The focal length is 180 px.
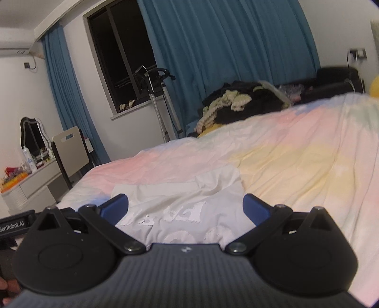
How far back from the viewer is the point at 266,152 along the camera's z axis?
1.450 feet

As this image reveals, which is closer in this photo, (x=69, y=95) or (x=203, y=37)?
(x=203, y=37)

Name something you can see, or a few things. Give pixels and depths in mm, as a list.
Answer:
- chair [70, 151]: 1184 mm

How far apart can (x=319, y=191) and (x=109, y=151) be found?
2.103 m

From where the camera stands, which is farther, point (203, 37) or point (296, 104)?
point (203, 37)

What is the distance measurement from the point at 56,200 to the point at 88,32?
1.883m

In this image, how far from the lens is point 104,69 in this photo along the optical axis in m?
1.742

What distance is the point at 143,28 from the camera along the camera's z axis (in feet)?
4.979

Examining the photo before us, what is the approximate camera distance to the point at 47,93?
157.5 cm

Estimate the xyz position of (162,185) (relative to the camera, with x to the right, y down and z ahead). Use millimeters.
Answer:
(-53, 75, 405)

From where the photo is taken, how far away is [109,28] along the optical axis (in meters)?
1.548

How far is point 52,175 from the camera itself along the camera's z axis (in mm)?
1181

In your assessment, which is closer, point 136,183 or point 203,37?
point 136,183

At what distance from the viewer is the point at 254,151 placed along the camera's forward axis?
1.575ft

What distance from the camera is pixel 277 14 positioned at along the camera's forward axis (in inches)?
46.46

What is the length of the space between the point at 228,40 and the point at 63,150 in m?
1.716

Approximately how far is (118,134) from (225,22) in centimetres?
165.1

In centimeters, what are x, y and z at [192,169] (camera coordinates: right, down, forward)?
(1.8, 4.8, 51.4)
